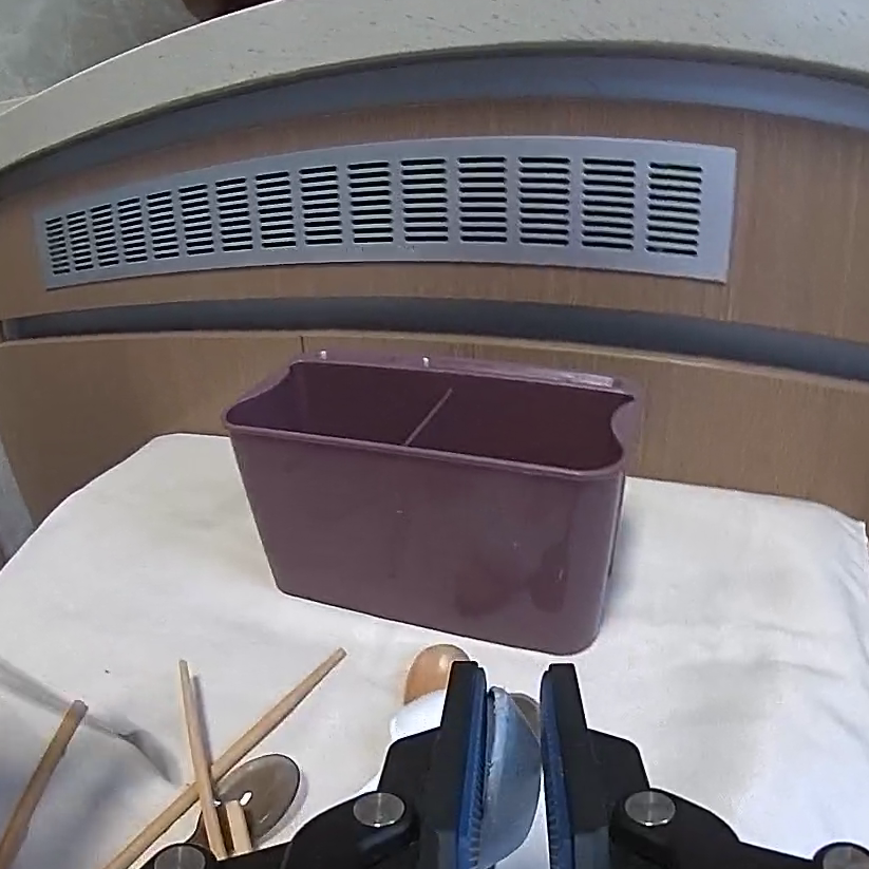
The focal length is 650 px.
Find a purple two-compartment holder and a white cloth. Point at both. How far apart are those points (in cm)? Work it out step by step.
Purple two-compartment holder: at (432, 505), depth ~ 27.0 cm
White cloth: at (728, 642), depth ~ 29.6 cm
Offset across the image ~ 15.2 cm
Depth offset = 29.6 - 27.0 = 2.6 cm
Distance = sqrt(offset across the image**2 + depth offset**2) = sqrt(15.2**2 + 2.6**2) = 15.4 cm
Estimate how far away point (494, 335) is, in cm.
41.2
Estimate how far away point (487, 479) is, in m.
0.26
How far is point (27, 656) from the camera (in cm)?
29.2
